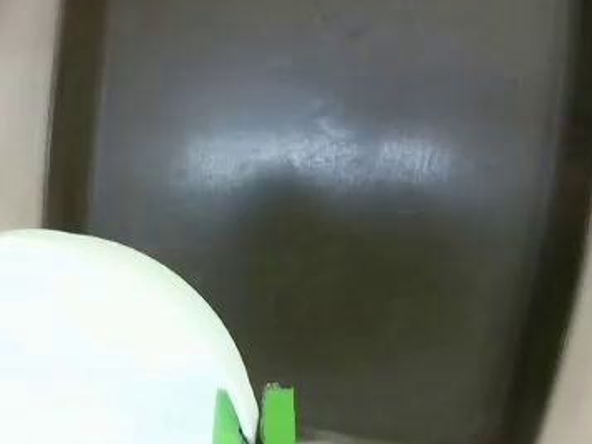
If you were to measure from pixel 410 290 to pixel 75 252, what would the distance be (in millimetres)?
211

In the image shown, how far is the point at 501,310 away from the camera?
12.10 inches

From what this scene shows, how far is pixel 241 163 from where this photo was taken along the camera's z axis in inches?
12.46

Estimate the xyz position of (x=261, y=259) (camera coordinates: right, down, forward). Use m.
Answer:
(-0.019, 0.020, 0.322)

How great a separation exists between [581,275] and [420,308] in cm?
8.7

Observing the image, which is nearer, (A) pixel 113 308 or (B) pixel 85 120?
(A) pixel 113 308

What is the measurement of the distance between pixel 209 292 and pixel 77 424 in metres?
0.169

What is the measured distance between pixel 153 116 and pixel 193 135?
2.5cm

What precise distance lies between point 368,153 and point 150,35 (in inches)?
5.30

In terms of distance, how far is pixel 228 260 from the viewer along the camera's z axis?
32.5cm

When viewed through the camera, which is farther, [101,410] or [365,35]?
[365,35]

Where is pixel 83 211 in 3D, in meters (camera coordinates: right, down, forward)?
(-0.122, -0.007, 0.332)

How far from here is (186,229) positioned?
1.070ft

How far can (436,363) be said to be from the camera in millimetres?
316

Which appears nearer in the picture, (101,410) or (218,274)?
(101,410)

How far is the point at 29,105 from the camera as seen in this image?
33.3cm

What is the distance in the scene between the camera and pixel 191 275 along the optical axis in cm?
32.9

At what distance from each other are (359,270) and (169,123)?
0.129 m

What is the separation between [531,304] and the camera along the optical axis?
303 mm

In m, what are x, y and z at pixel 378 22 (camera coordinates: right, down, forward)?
(0.043, -0.102, 0.296)

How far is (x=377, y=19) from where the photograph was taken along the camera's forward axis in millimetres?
296
